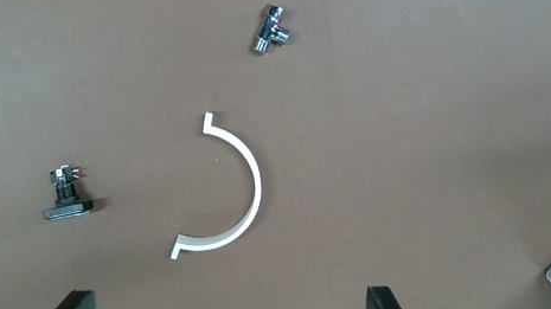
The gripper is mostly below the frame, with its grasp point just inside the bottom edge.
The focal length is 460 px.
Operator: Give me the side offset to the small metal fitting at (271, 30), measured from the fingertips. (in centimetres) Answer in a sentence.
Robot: The left/right gap between the gripper fingers and the small metal fitting at (271, 30) measures 2.2 centimetres right.
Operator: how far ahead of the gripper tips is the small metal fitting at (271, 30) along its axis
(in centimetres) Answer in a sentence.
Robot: The remaining forward travel before the fingers are even with the small metal fitting at (271, 30) is 41.2 centimetres.
